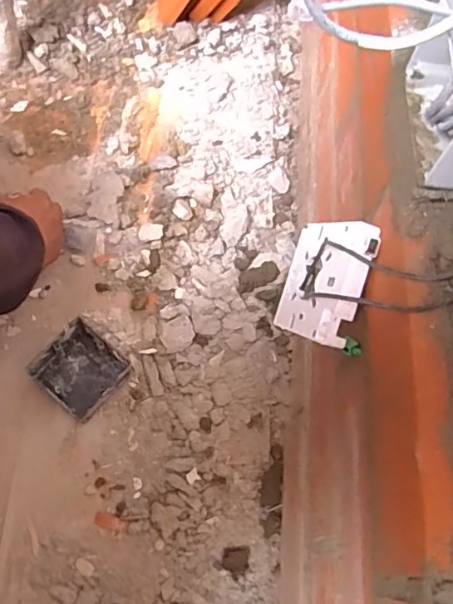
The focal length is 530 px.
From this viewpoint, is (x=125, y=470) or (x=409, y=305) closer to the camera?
(x=409, y=305)

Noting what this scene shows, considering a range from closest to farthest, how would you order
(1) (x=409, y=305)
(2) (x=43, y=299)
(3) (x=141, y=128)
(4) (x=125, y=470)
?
1. (1) (x=409, y=305)
2. (4) (x=125, y=470)
3. (2) (x=43, y=299)
4. (3) (x=141, y=128)

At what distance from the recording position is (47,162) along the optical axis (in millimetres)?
664

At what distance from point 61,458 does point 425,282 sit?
0.371 metres

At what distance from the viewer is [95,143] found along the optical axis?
686 mm

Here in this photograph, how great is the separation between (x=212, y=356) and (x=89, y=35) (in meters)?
0.510

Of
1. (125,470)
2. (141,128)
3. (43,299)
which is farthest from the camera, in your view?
(141,128)

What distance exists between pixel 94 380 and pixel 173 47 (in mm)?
507

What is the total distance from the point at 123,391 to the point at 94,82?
0.447 meters

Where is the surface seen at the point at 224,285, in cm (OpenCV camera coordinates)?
(-0.4, -1.8, 58.8)

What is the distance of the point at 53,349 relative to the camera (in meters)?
0.521

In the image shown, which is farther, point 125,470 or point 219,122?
point 219,122

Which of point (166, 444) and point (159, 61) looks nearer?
point (166, 444)

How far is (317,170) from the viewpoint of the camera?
60.0cm

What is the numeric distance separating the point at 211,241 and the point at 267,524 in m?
0.315

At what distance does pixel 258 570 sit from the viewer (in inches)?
19.24

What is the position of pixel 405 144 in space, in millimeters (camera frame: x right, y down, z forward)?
(114, -101, 356)

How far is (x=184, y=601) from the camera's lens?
1.515 ft

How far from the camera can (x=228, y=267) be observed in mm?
618

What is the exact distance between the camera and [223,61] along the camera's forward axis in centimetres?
78.0

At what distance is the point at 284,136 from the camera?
0.733 meters

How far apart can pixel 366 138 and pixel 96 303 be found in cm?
32.3

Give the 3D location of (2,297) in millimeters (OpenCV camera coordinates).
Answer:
(-173, -3, 399)
